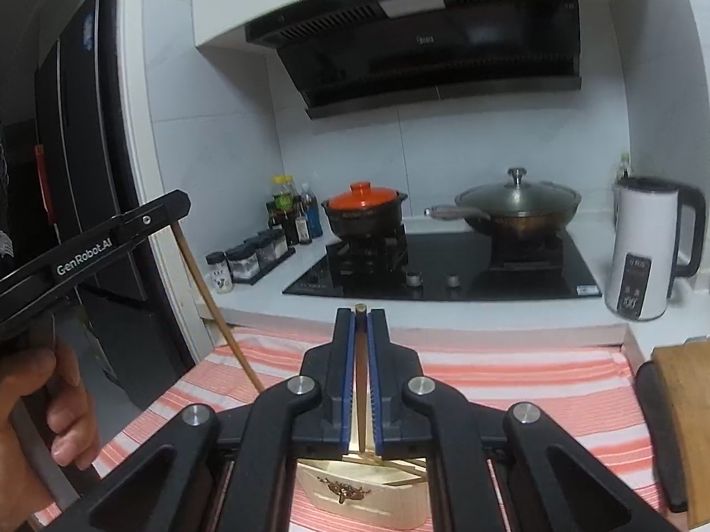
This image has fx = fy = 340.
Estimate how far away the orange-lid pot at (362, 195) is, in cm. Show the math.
Real size: about 18.3 cm
Opposite edges: (329, 198), (396, 191)
Size in pixels = sqrt((396 - 329)^2 + (198 - 191)^2) = 67 px
Depth = focal length * real size / size in pixels = 340 * 18.3 / 67 = 92.9 cm
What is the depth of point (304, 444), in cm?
6.5
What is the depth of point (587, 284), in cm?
59.5
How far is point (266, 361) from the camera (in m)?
0.641
